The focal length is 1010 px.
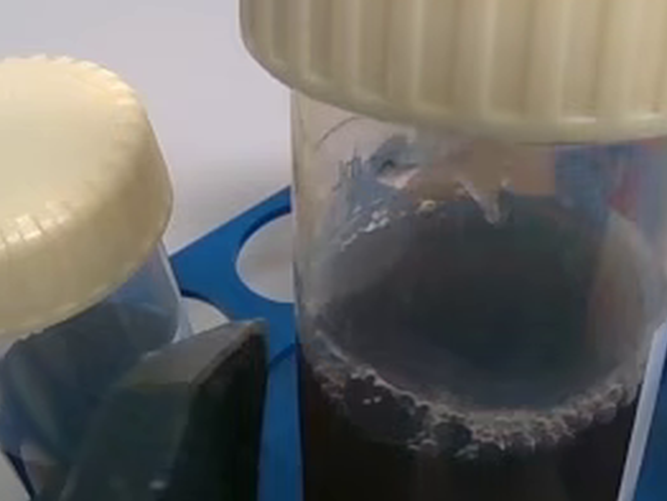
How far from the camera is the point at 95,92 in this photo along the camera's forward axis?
113 millimetres

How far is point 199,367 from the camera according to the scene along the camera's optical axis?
95 millimetres

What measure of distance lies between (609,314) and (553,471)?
0.041ft

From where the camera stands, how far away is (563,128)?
2.17 inches

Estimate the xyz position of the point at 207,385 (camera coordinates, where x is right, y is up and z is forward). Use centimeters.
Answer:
(-1.1, -1.2, 9.2)

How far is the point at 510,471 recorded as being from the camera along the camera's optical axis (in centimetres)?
7.0

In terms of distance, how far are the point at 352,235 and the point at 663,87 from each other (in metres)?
0.023

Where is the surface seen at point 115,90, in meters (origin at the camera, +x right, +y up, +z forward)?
(-0.024, 0.018, 0.113)

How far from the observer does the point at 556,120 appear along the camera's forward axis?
0.055 m

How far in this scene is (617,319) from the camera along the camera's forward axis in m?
0.067

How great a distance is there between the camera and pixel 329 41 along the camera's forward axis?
0.057 m

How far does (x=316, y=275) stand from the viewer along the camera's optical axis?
7.2 centimetres

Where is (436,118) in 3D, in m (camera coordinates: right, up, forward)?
(0.006, 0.007, 0.056)

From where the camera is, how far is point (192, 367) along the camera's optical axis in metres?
0.096
